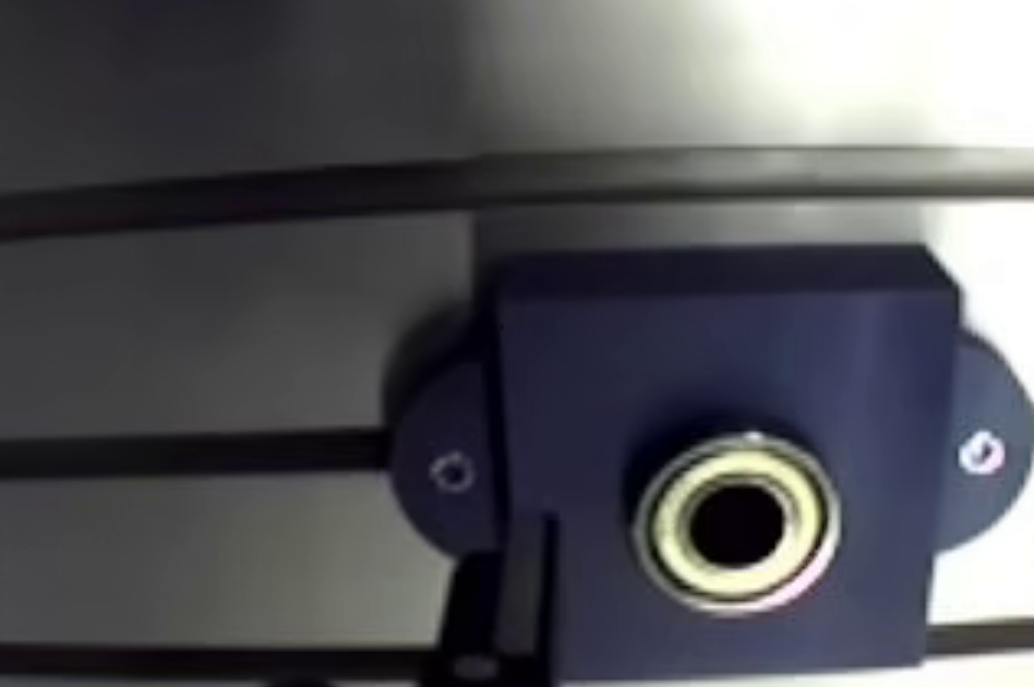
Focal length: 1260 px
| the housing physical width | 3.0 in. |
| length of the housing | 4.6 in. |
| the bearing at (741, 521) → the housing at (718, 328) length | 1.4 in. |
